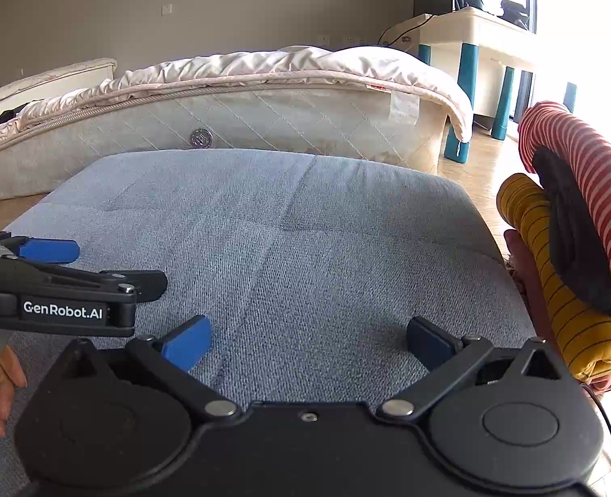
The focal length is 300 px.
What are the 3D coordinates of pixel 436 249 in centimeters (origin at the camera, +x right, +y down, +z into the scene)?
(9.8, 0.0, 21.2)

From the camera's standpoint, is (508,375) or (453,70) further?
(453,70)

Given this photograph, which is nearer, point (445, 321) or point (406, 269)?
point (445, 321)

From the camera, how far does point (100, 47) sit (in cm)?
181.9

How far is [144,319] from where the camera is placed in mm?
154

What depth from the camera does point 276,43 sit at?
192.0 cm

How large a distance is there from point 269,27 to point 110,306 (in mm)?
2440

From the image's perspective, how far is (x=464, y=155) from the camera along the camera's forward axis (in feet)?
2.224

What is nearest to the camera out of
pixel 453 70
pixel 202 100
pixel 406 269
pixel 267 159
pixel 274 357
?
pixel 274 357

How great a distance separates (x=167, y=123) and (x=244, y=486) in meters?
0.595

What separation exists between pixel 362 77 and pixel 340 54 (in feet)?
0.164

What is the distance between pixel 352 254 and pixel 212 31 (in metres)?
2.508

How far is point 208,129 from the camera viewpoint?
51.0 centimetres

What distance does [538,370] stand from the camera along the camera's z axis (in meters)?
0.066

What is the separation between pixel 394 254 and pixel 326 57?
1.144ft

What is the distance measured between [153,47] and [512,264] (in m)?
2.828

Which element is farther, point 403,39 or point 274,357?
point 403,39

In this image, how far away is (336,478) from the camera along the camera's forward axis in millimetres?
39

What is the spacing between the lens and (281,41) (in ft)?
6.267

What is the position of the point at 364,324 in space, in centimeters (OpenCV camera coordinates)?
(3.2, 4.1, 15.7)

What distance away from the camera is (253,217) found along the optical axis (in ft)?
0.793

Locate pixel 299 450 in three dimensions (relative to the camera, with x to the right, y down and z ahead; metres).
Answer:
(-0.001, 0.037, 0.046)

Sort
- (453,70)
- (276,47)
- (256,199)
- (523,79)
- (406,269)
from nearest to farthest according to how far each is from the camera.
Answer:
1. (406,269)
2. (256,199)
3. (453,70)
4. (523,79)
5. (276,47)
